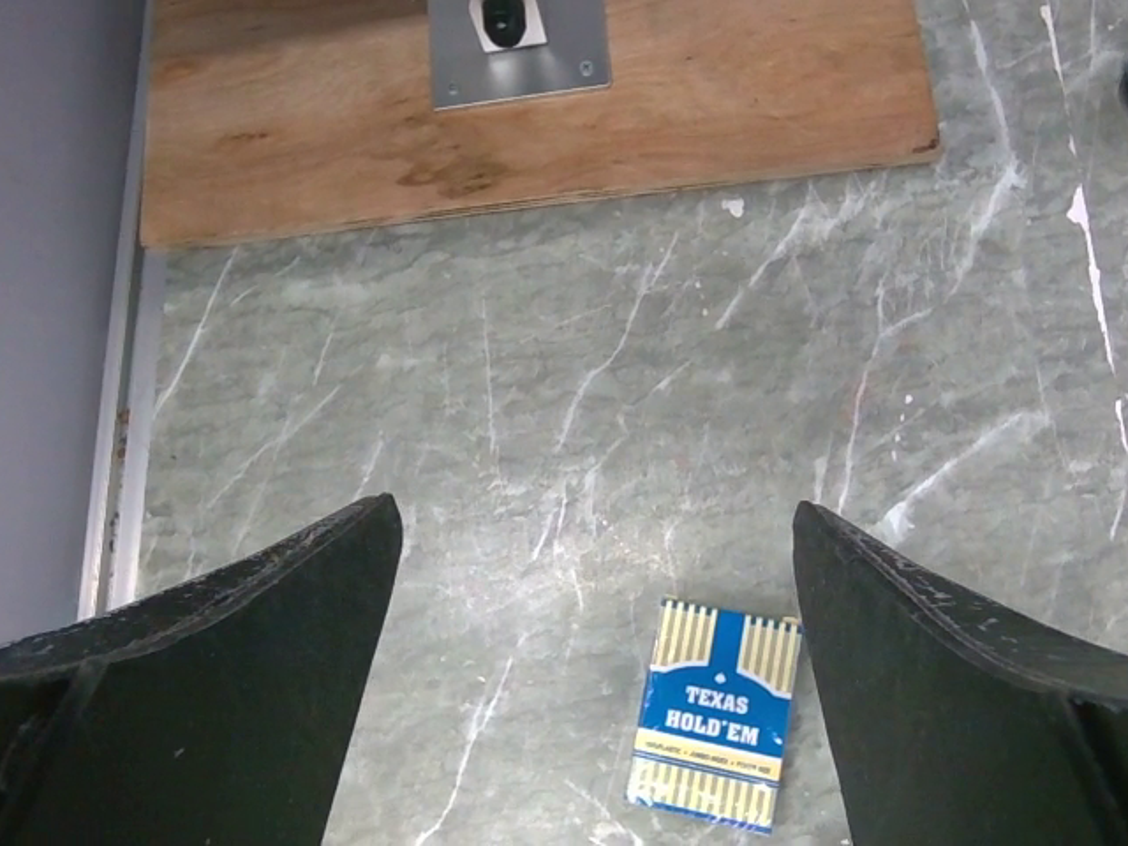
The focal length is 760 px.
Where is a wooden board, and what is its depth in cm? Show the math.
Position in the image: (767, 89)
Edge pixels: (148, 123), (936, 123)
Apparent size = 936 − 148 = 788 px
Actual size ≈ 44.2 cm
Distance from the camera = focal length × actual size / apparent size = 760 × 44.2 / 788 = 42.6 cm
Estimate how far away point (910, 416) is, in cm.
37.8
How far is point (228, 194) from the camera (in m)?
0.424
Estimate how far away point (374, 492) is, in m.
0.395
